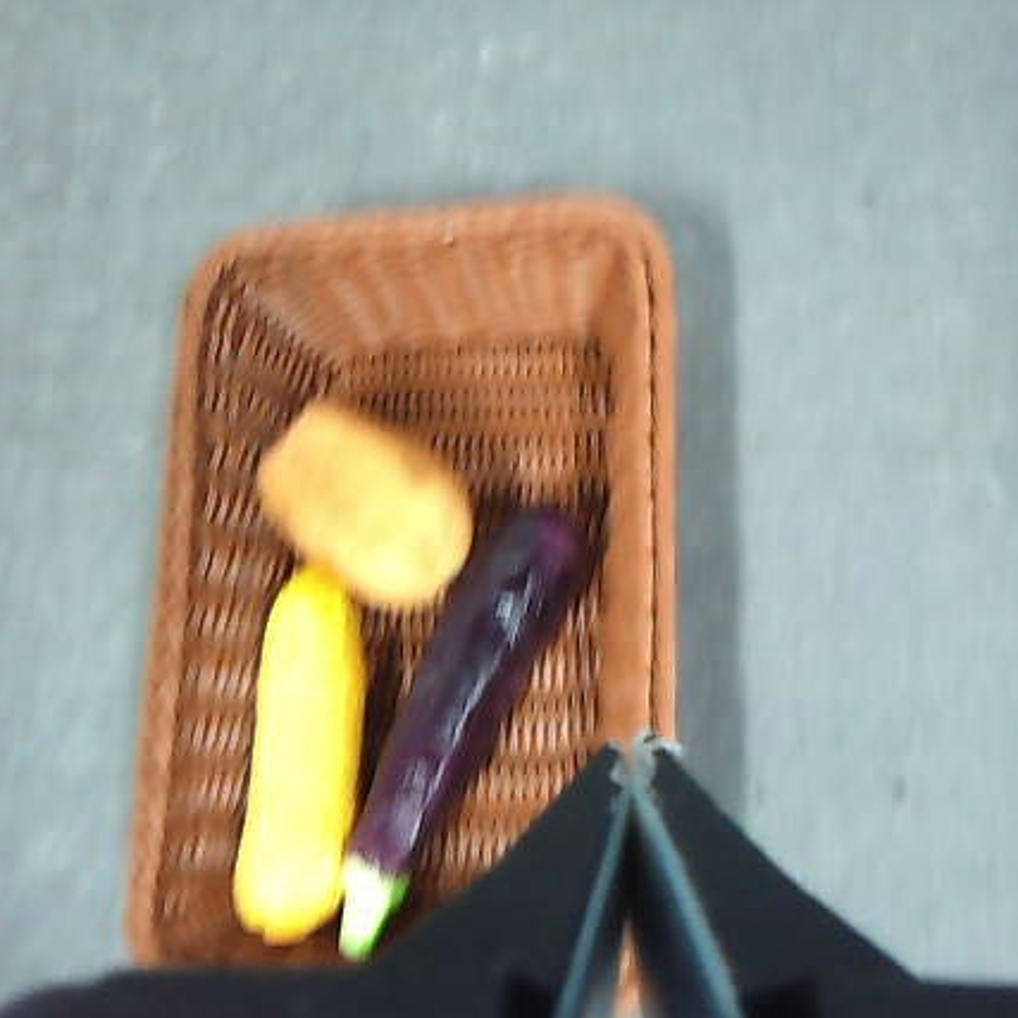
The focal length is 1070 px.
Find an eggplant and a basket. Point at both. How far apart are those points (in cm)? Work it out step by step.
Eggplant: at (520, 578), depth ≈ 39.0 cm
Basket: at (506, 332), depth ≈ 45.6 cm
Difference across the image ≈ 10.4 cm
Depth difference = 45.6 − 39.0 = 6.6 cm
Straight-line distance = √(difference across the image² + depth difference²) = √(10.4² + 6.6²) = 12.3 cm
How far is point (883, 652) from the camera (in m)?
0.42
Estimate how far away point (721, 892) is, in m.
0.09
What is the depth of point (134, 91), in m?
0.52
